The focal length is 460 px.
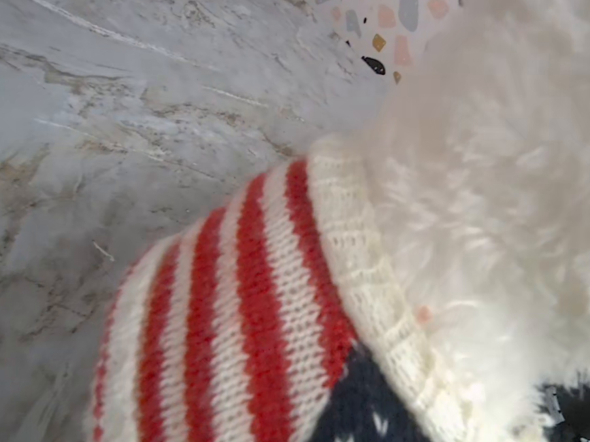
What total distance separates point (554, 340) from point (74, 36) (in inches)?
19.12

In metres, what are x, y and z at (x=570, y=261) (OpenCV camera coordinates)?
(0.048, 0.006, 0.074)

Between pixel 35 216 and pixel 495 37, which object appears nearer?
pixel 495 37

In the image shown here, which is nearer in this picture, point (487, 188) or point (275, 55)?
point (487, 188)

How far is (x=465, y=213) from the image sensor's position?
0.263 ft

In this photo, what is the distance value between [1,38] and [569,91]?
0.457m

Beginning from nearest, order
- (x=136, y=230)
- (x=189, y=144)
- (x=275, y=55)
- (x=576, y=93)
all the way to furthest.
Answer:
1. (x=576, y=93)
2. (x=136, y=230)
3. (x=189, y=144)
4. (x=275, y=55)

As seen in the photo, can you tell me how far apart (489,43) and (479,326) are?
0.048 metres

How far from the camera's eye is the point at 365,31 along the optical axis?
0.776 metres

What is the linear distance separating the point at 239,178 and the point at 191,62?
15.0cm

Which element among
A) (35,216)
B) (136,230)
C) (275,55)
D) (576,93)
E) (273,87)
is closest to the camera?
(576,93)

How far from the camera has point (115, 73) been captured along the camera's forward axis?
0.459 meters

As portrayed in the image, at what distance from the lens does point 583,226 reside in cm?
7.3

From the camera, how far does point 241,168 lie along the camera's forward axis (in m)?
0.444

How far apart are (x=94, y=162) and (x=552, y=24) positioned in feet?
1.176

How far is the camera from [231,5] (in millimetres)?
631

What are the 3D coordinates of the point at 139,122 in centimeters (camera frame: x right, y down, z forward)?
(-12.6, -7.2, 43.1)

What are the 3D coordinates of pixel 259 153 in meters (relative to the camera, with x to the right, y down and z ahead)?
(-0.030, -0.056, 0.470)

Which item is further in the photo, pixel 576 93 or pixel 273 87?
pixel 273 87

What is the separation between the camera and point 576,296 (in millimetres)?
73

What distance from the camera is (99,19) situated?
500mm

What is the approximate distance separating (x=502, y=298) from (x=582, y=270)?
0.046 feet

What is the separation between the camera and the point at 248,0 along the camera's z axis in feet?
2.164
